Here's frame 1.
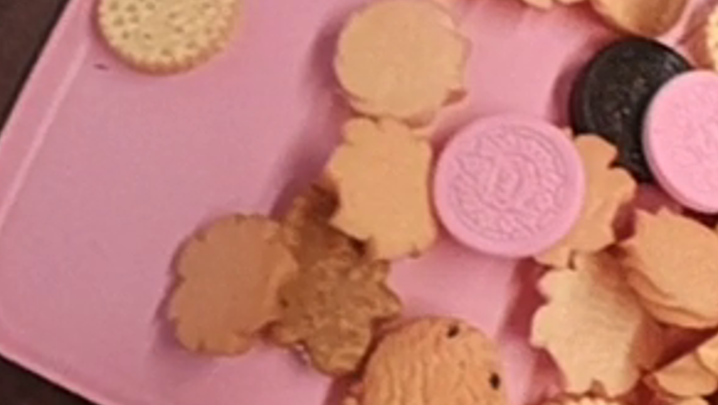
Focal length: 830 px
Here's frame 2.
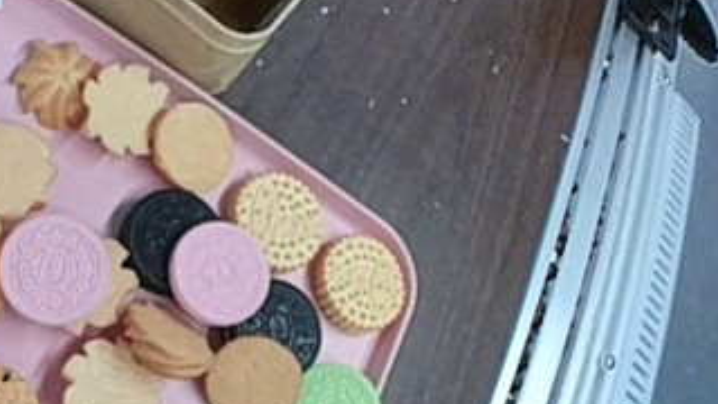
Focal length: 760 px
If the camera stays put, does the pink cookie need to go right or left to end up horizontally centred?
Right.

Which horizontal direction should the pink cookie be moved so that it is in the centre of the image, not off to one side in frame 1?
Left.

